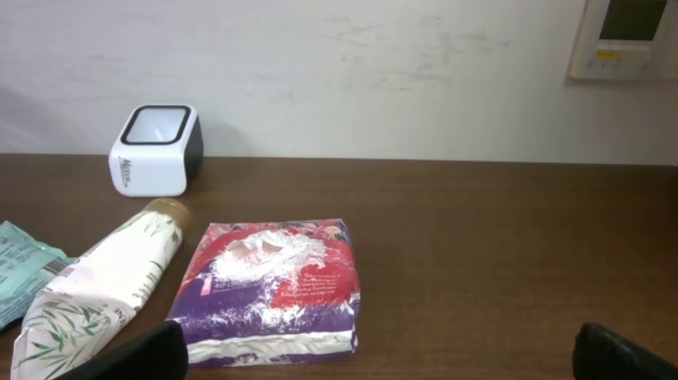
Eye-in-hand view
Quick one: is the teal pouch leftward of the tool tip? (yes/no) yes
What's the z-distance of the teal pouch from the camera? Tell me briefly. Depth: 12.4 inches.
